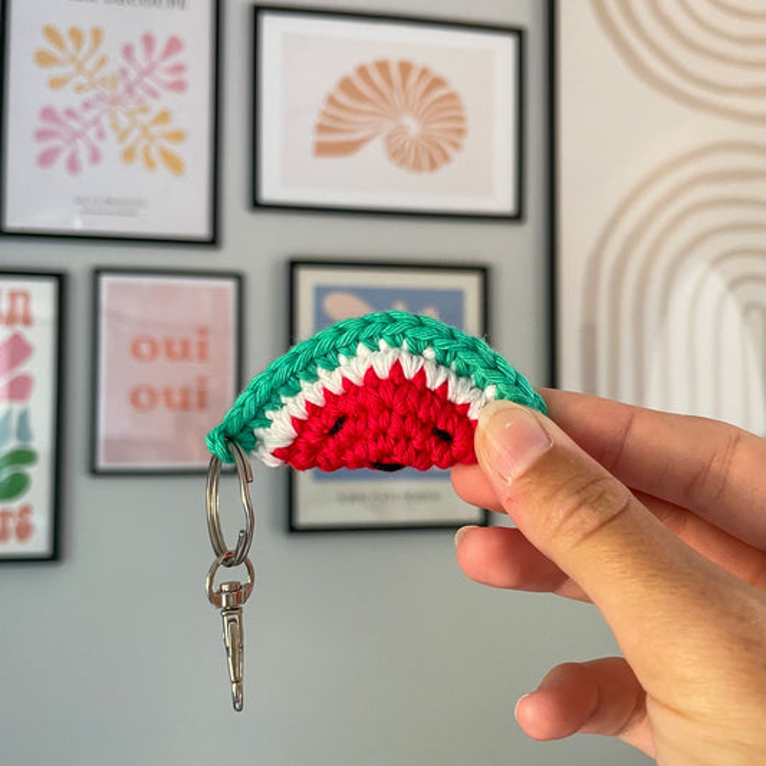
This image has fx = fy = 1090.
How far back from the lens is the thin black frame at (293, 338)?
Looks like 49.3 in.
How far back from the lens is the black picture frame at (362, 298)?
Looks like 49.6 in.
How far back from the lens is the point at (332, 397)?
Looks like 27.6 in.
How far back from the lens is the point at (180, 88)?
Looks like 48.5 in.
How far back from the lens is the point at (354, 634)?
Looks like 49.5 in.
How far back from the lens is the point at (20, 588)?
Looks like 46.7 in.
